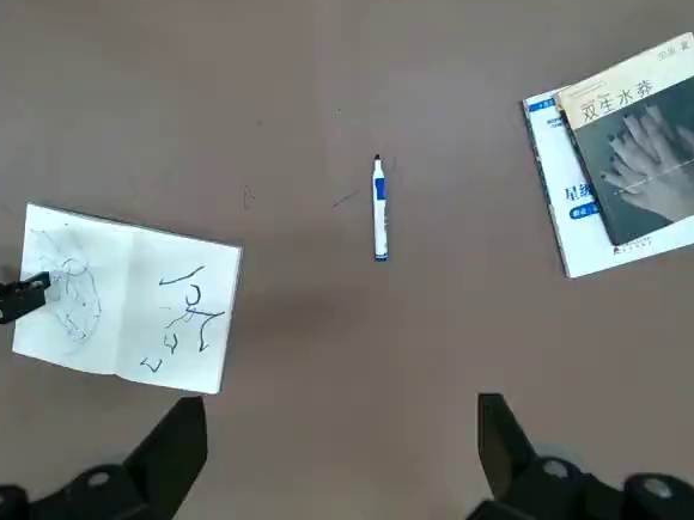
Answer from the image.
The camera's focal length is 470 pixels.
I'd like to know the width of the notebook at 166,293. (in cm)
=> It's about 24.8 cm across.
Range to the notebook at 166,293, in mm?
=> 621 mm from the camera.
